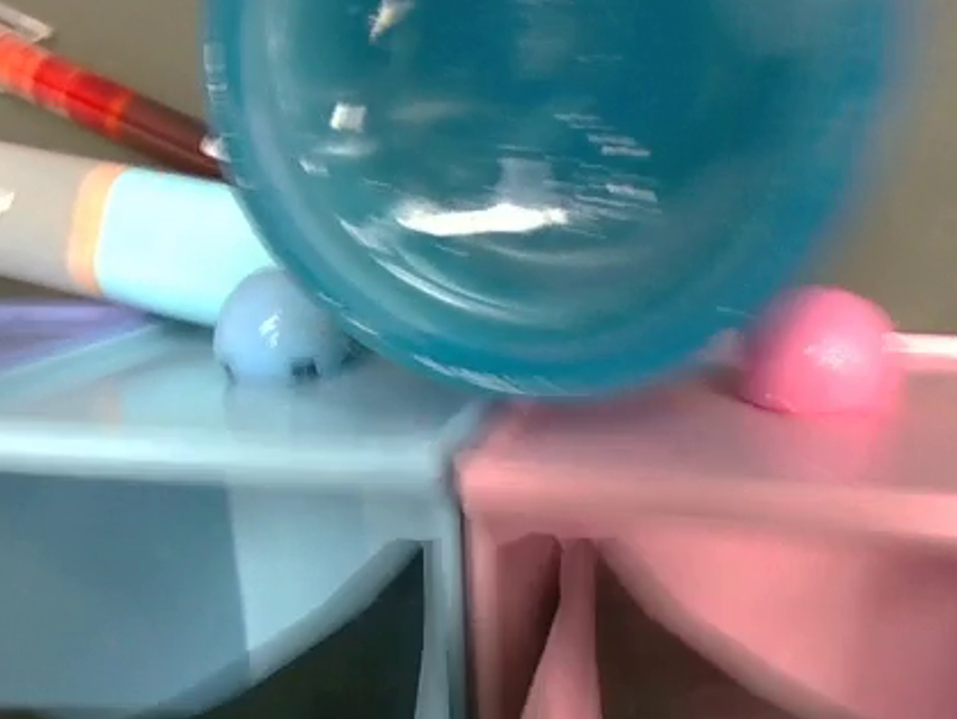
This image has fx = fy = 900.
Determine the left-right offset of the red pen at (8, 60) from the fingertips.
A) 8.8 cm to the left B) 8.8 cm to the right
A)

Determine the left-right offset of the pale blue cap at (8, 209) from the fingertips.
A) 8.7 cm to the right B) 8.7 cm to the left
B)

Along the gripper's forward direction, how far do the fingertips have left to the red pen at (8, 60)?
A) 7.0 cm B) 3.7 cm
A)

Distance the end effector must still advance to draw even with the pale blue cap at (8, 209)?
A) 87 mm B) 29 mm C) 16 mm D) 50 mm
D)

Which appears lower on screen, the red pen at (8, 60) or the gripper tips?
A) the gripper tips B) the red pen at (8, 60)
A)

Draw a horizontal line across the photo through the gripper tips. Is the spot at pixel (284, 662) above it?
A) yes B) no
B)

